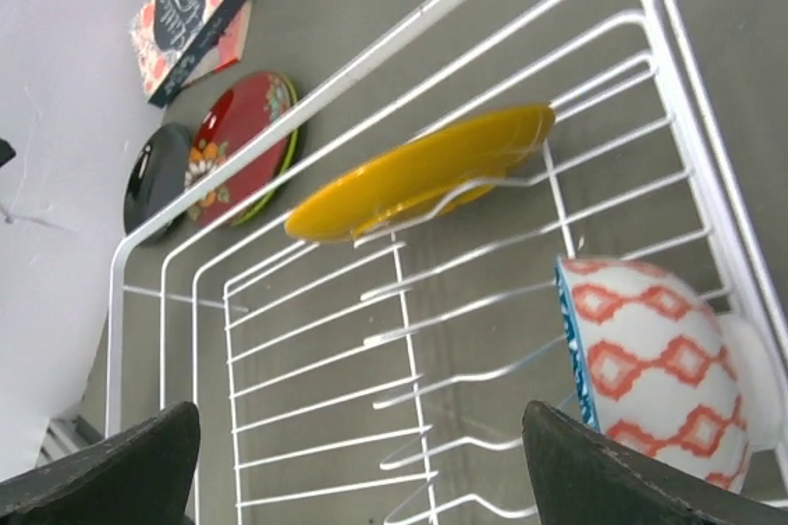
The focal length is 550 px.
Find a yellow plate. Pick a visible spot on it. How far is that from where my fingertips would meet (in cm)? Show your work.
Where the fingertips would meet: at (360, 413), depth ≈ 14.9 cm
Yellow plate: at (416, 169), depth ≈ 23.5 cm
Forward = object depth - fingertip depth = 23.5 - 14.9 = 8.6 cm
Right of the fingertips ≈ 2.2 cm
Down from the fingertips ≈ -9.3 cm
Distance = sqrt(forward^2 + right^2 + down^2) = sqrt(8.6^2 + 2.2^2 + (-9.3)^2) = 12.9 cm
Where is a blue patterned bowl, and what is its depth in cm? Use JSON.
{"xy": [655, 369], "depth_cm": 16.0}
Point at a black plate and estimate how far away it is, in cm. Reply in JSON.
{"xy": [159, 173], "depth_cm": 64.4}
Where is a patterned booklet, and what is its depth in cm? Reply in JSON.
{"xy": [187, 34], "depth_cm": 62.2}
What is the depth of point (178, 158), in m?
0.616
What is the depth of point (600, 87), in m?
0.313
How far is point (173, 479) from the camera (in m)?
0.128
